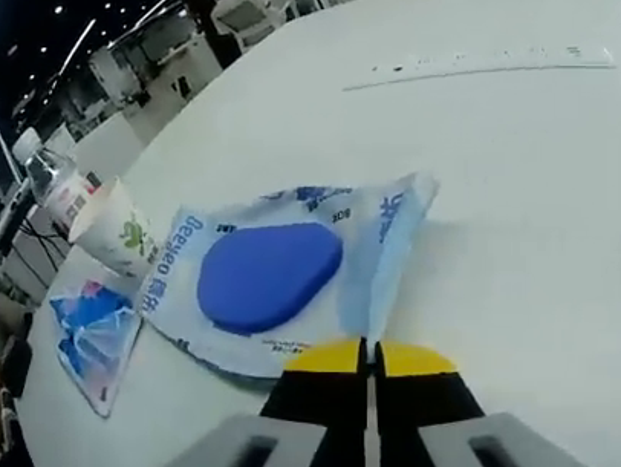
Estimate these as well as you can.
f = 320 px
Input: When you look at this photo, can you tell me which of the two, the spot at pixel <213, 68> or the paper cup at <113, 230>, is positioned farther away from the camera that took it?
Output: spot at pixel <213, 68>
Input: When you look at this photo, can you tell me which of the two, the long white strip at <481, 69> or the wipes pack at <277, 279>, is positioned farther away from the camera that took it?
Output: long white strip
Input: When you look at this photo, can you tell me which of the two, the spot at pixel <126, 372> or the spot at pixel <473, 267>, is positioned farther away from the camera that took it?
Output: spot at pixel <126, 372>
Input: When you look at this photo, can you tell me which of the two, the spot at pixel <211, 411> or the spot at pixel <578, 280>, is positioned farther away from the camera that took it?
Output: spot at pixel <211, 411>
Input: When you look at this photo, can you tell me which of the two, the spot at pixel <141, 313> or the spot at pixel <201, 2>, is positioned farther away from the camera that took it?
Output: spot at pixel <201, 2>
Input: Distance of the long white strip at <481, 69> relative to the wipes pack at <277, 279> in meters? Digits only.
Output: 0.257
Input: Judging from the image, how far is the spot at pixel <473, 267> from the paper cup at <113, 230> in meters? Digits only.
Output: 0.249
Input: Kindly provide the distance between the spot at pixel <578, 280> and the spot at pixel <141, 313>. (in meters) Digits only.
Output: 0.278
